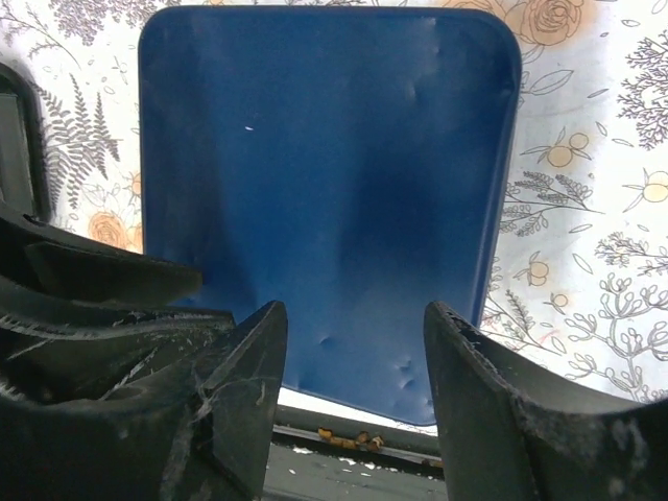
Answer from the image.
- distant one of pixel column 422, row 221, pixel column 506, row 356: pixel column 422, row 221
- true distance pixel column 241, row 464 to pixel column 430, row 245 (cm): 13
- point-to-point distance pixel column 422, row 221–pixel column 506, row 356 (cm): 10
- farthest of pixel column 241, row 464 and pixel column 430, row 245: pixel column 430, row 245
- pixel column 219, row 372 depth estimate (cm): 9
